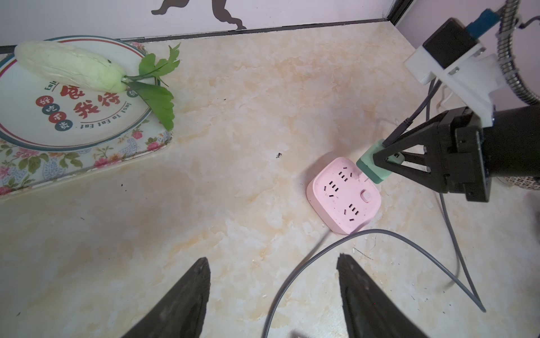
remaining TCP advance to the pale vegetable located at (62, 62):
21.1 centimeters
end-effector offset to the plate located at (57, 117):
Left by 29.2 centimeters, up by 2.2 centimeters, forward by 19.2 centimeters
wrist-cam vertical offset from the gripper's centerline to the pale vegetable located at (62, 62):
Up by 8.5 centimeters
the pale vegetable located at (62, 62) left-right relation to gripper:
Left
